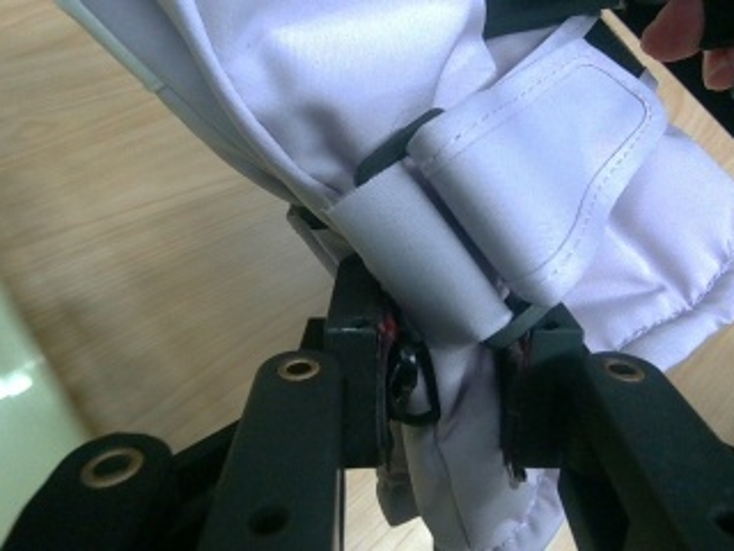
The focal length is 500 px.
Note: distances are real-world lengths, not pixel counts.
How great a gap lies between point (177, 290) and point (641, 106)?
8.72 inches

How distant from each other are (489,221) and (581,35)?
43mm

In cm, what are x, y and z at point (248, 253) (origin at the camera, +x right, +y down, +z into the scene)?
(-6.3, -1.2, 27.0)

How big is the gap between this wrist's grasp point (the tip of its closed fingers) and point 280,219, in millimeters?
186

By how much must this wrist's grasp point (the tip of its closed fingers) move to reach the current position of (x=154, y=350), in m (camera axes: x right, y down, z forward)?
(-0.113, 0.027, 0.124)

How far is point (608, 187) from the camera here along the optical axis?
8.0 centimetres

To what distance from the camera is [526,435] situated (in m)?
0.080

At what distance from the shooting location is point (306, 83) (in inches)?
3.02

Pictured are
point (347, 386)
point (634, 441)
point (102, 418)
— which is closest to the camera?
point (634, 441)

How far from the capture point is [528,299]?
0.250ft

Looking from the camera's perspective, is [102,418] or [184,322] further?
[184,322]

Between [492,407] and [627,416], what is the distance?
2.6cm

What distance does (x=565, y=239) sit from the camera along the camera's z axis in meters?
0.074

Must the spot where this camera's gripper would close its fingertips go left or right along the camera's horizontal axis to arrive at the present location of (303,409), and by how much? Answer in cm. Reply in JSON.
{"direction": "left", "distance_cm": 2.2}

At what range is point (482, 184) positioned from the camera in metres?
0.073

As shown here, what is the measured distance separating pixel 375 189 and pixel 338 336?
0.023 m

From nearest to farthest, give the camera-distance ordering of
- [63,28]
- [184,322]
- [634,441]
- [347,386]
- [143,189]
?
[634,441] → [347,386] → [184,322] → [143,189] → [63,28]

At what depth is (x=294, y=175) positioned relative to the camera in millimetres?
81

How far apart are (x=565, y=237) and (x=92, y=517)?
0.070m

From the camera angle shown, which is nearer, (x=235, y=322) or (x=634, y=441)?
(x=634, y=441)

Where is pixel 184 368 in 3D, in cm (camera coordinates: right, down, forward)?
(-8.5, 4.4, 23.7)

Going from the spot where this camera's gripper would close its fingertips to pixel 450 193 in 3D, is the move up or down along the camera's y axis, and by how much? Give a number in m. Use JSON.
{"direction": "up", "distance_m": 0.020}

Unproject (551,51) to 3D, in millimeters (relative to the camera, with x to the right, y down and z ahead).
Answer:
(32, -39, 86)

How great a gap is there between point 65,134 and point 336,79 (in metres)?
0.253

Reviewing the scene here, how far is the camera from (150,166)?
276mm

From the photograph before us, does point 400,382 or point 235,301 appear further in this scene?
point 235,301

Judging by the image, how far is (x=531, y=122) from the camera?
7.8cm
